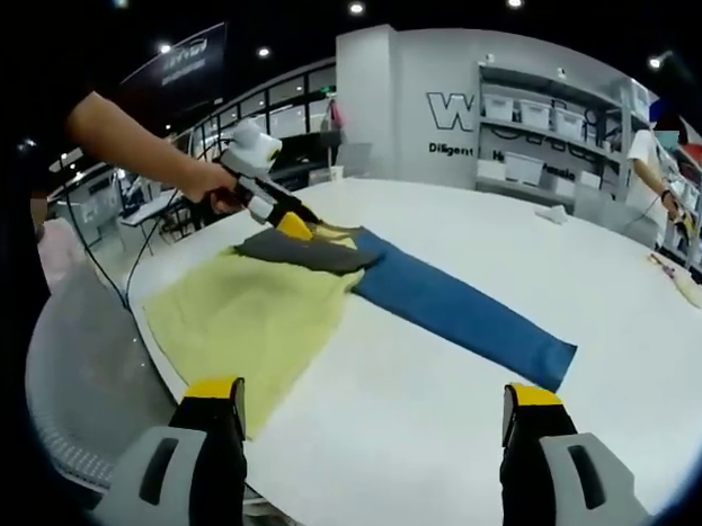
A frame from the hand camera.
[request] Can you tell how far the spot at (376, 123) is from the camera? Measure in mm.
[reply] 2335
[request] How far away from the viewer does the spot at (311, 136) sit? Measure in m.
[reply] 3.196
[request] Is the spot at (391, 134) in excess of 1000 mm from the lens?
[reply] Yes.
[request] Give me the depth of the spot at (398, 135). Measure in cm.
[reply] 248.0
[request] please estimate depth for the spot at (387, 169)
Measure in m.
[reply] 2.543
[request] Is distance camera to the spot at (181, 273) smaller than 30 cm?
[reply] No.
